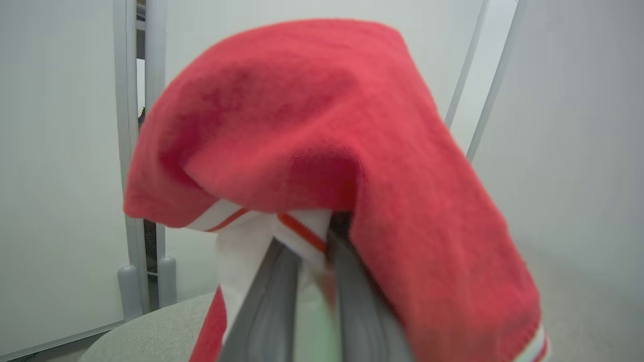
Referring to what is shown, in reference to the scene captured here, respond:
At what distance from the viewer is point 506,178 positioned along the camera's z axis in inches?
33.60

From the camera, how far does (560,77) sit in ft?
2.281

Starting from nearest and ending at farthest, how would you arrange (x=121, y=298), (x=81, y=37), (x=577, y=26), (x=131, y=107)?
(x=81, y=37) → (x=131, y=107) → (x=121, y=298) → (x=577, y=26)

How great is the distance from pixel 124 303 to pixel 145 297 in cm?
4.3

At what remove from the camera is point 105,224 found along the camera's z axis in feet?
1.596

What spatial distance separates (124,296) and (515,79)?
1.294 metres

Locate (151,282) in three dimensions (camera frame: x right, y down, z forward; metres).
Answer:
(-0.411, 0.253, 0.586)

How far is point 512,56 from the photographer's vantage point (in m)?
0.793

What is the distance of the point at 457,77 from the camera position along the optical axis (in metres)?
0.941

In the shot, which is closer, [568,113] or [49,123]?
[49,123]

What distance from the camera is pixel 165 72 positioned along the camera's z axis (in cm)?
45.5

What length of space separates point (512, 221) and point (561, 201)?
159 mm

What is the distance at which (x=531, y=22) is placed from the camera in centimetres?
73.3

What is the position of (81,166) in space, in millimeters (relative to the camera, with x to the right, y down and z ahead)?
(-435, -23, 432)

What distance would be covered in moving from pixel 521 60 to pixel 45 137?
122.9cm

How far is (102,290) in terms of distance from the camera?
1.720 ft

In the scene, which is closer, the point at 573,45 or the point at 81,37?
the point at 81,37
